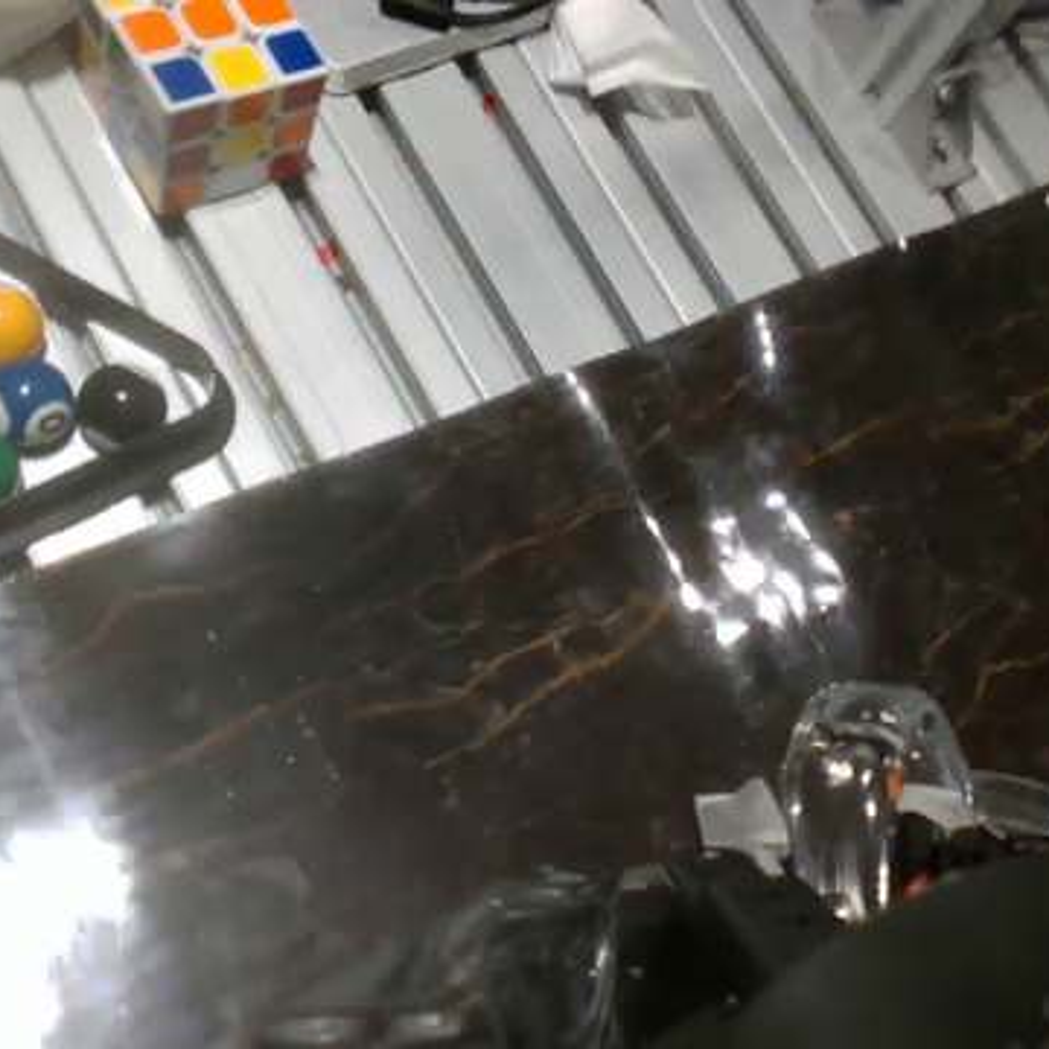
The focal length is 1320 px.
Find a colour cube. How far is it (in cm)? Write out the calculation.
Location: (199, 68)
Edges: (94, 106), (316, 106)
Size in pixels = 316 - 94 = 222 px
True size ~ 7.3 cm
Distance = focal length * true size / size in pixels = 1320 * 7.3 / 222 = 43.4 cm
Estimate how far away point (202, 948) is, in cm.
35.3
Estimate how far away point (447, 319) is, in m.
0.47
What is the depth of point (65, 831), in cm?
35.1
